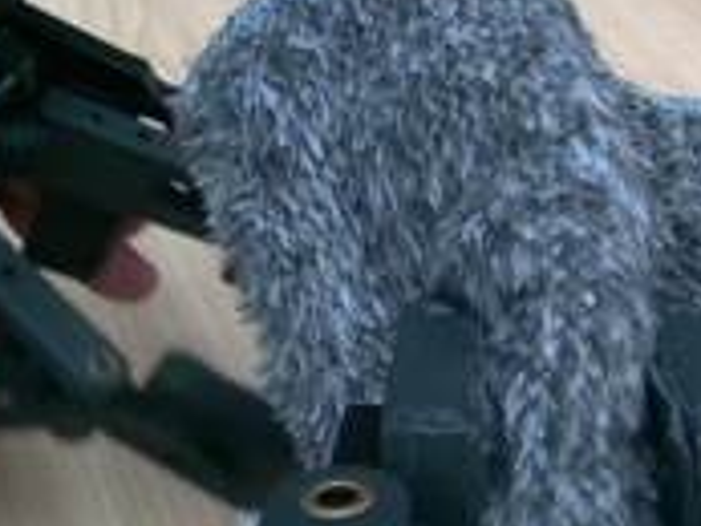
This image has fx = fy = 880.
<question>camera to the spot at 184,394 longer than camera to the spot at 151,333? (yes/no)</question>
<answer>No</answer>
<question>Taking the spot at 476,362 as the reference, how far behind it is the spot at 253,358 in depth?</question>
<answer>About 0.204 m</answer>
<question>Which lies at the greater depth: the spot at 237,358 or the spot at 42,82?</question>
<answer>The spot at 237,358</answer>
